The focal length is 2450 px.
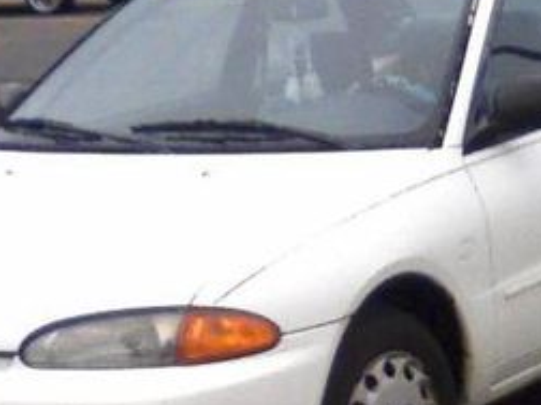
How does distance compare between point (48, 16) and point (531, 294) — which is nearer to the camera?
point (531, 294)

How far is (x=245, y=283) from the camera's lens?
563 cm

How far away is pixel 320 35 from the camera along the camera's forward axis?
693 centimetres

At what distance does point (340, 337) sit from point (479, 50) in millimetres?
1280

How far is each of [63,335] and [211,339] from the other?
336 millimetres

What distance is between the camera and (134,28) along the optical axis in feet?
24.3

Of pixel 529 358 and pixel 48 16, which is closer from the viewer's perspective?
pixel 529 358

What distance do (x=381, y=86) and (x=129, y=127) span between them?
28.0 inches

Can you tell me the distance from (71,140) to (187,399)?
1.57 m

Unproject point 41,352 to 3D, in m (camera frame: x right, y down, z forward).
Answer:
(-0.52, 0.34, 5.52)

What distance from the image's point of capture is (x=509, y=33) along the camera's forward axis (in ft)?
22.8

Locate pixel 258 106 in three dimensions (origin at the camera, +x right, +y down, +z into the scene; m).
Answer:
(-0.03, -0.27, 6.75)

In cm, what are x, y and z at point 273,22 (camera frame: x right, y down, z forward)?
(1, -52, 706)

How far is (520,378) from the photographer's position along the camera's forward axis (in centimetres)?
660

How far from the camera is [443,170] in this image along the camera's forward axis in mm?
6334

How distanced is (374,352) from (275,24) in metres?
1.45

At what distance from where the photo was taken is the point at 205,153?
6.53 meters

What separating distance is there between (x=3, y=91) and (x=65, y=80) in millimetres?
270

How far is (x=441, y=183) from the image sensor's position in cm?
629

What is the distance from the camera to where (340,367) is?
5811mm
